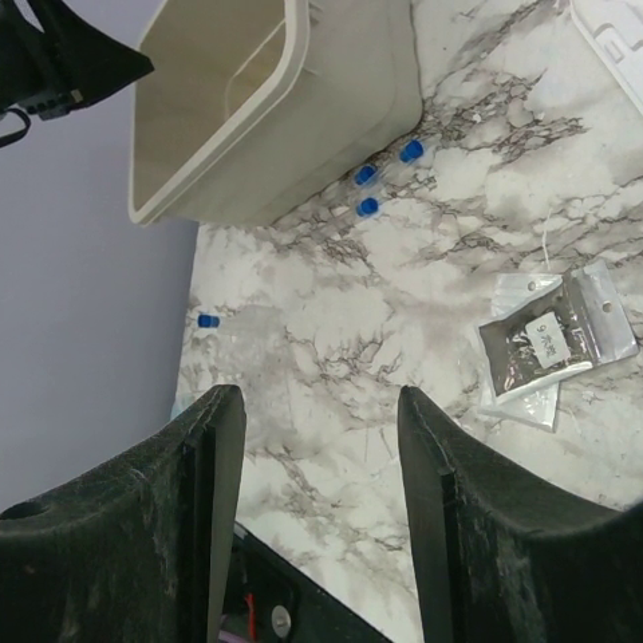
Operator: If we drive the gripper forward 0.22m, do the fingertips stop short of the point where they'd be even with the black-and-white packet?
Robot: No
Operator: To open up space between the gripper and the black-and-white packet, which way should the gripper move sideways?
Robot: Left
